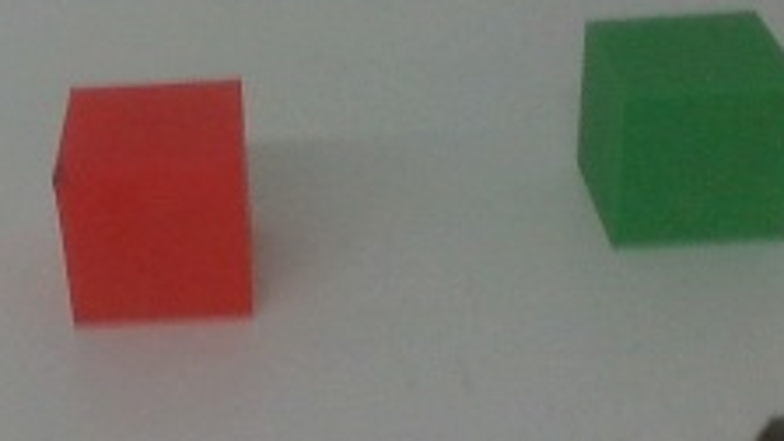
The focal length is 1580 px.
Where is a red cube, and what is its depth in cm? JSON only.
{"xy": [152, 204], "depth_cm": 42.5}
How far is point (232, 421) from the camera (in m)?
0.398
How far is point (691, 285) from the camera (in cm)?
43.7
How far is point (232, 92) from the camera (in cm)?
45.1
